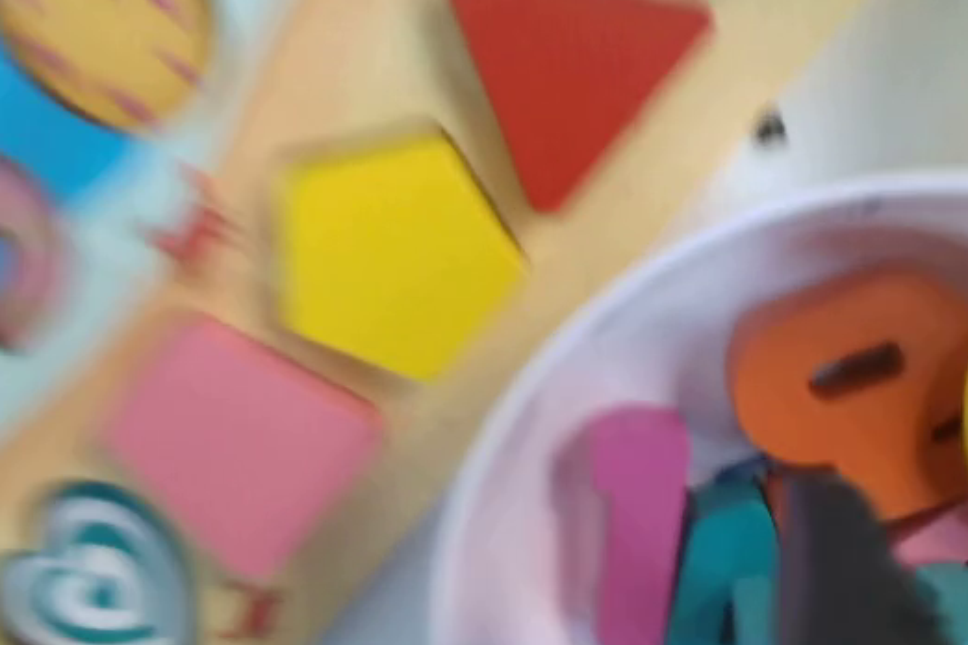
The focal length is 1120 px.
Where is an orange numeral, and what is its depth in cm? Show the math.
Position in the image: (853, 384)
Opposite edges: (729, 386), (961, 396)
Size in the image = √((961 - 729)² + (396 - 386)²) = 232 px
Actual size ≈ 3.5 cm
Distance from the camera = focal length × actual size / size in the image = 1120 × 3.5 / 232 = 16.9 cm
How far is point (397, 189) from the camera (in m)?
0.17
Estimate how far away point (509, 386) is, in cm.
18.3
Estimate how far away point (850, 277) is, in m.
0.17
